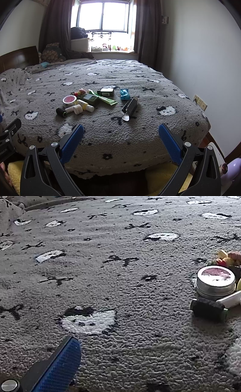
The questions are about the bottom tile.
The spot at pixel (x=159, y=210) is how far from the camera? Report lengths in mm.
The spot at pixel (x=159, y=210) is at a depth of 783 millimetres.
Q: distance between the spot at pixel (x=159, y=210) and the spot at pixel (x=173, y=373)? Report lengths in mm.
From the spot at pixel (x=159, y=210) to the spot at pixel (x=173, y=373) it is 665 millimetres.
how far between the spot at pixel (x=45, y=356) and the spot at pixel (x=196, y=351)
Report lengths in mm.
The actual distance between the spot at pixel (x=45, y=356) and the spot at pixel (x=196, y=351) is close to 209 millimetres.
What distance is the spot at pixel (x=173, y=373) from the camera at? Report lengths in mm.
The spot at pixel (x=173, y=373) sits 257 millimetres from the camera.
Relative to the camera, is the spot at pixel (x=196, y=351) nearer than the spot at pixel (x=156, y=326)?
Yes.
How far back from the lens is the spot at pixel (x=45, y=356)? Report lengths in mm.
From the viewpoint of this photo, the spot at pixel (x=45, y=356) is 311 millimetres away.
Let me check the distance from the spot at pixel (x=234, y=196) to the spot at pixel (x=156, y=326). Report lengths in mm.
distance from the spot at pixel (x=234, y=196) to the spot at pixel (x=156, y=326) is roughly 869 millimetres
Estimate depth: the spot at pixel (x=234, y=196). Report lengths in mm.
From the viewpoint of this photo, the spot at pixel (x=234, y=196) is 874 millimetres away.
